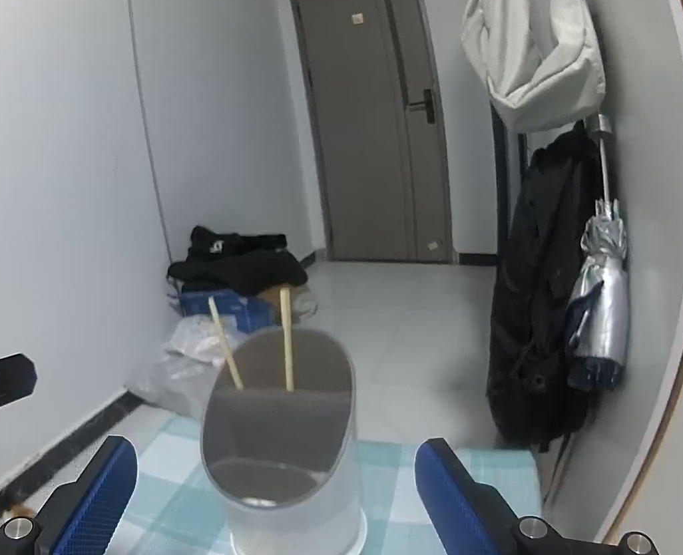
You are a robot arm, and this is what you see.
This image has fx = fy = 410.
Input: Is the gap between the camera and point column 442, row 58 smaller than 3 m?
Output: yes
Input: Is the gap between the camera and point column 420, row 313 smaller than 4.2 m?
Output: yes
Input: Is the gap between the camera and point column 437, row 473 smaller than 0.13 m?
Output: yes
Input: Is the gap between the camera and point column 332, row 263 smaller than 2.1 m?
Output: no
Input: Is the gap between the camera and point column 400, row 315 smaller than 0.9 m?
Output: no
